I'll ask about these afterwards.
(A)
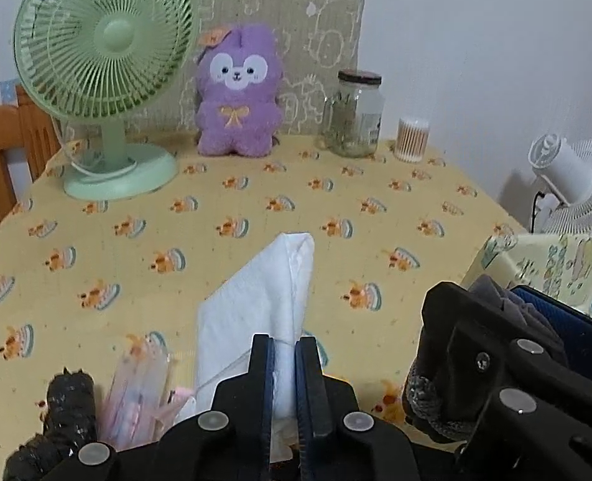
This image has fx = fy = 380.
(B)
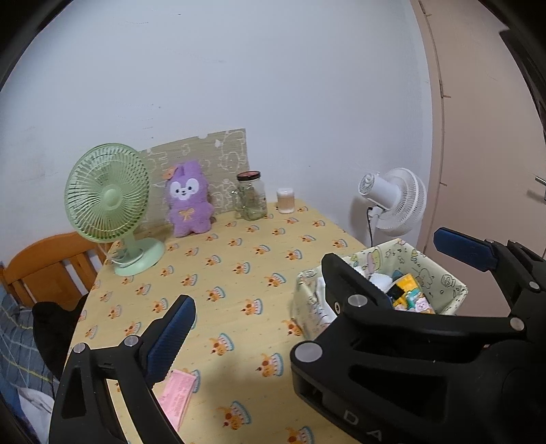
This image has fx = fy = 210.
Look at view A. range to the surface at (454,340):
9.8 cm.
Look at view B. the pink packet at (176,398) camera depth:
19.3 cm.
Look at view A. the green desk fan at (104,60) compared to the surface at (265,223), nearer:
The green desk fan at (104,60).
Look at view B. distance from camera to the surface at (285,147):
68.2 cm.
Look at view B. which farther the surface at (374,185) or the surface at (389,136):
The surface at (389,136).
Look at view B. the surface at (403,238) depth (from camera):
114.0 cm.
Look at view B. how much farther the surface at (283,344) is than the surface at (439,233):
14.8 cm.
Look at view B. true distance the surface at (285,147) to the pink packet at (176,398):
73.8 cm.
